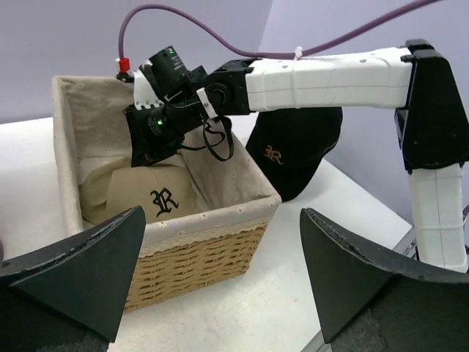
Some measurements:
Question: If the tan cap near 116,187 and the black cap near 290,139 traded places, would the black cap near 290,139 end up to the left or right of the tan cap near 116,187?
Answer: left

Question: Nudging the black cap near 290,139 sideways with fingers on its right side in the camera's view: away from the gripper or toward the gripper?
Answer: toward the gripper

